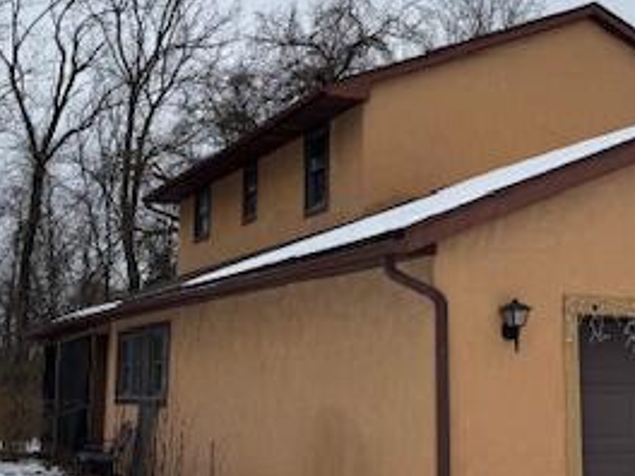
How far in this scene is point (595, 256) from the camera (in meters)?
8.09

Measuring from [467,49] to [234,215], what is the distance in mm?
5164

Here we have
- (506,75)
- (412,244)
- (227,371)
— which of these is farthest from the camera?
(506,75)

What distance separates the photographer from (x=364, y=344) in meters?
8.67

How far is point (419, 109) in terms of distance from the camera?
13.6 metres

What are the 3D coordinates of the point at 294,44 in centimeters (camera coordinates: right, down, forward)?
(-60, -529, 2964)

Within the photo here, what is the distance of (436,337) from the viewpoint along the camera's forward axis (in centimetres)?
748

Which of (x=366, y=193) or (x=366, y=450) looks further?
(x=366, y=193)

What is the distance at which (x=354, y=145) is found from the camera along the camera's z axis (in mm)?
13443

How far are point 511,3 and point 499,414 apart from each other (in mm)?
27240

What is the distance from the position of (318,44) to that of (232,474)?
1973cm

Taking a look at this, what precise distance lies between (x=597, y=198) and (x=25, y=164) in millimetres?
28297

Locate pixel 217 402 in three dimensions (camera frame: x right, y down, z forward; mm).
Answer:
(-1090, 1825, 12163)

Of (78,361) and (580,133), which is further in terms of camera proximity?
(78,361)

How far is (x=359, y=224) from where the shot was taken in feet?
37.3

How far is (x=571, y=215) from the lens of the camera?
26.5 feet

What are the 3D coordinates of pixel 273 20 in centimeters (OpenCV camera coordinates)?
(-124, -622, 3108)

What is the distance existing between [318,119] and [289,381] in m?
5.04

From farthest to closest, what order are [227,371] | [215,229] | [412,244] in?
[215,229] → [227,371] → [412,244]

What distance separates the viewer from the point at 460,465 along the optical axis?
7.42m

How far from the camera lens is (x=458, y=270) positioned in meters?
7.62

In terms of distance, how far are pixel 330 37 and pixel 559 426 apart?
2310 cm

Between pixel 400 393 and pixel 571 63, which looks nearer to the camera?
pixel 400 393
